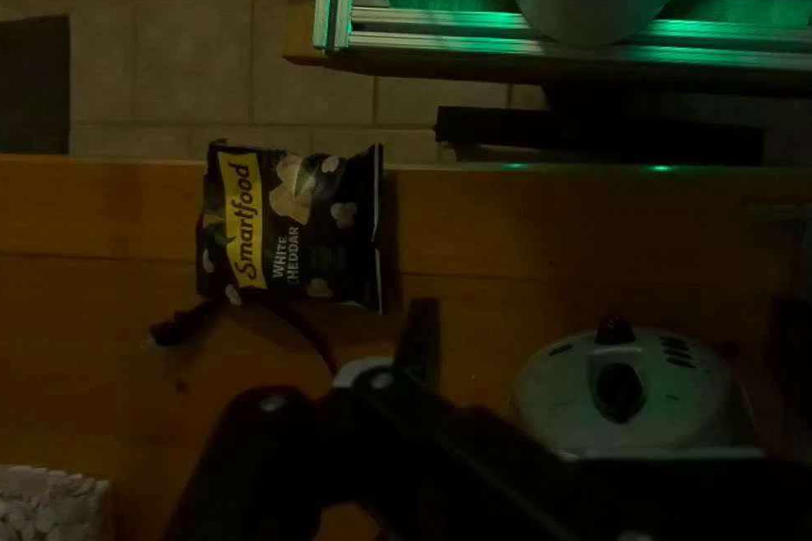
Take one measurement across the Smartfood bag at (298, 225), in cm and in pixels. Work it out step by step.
Real size: about 14.0 cm
Edge pixels: (196, 223), (379, 228)
Size in pixels = sqrt((379 - 196)^2 + (228 - 223)^2) = 183 px
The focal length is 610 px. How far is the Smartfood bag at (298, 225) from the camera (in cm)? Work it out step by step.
Depth = focal length * real size / size in pixels = 610 * 14.0 / 183 = 46.7 cm
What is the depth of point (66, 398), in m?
0.53
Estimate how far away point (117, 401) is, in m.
0.52
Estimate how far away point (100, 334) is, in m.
0.52
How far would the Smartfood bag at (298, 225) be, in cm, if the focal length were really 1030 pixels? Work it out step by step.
Depth = focal length * real size / size in pixels = 1030 * 14.0 / 183 = 78.8 cm
